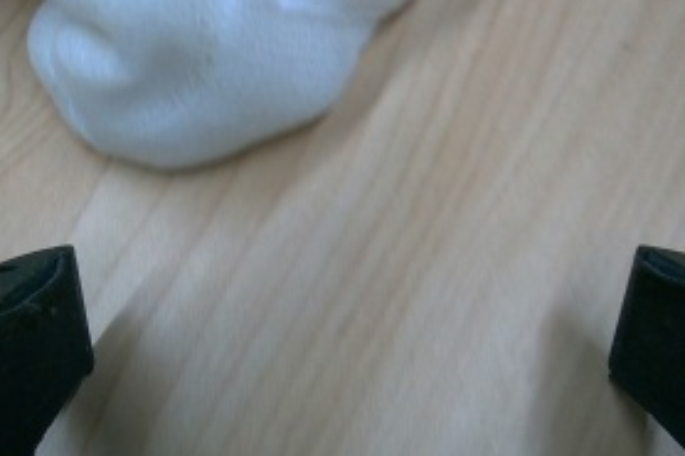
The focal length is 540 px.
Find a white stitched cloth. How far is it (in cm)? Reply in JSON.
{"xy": [188, 70], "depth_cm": 9.6}
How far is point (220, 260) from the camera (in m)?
0.103
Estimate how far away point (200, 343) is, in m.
0.096
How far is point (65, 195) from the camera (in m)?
0.108
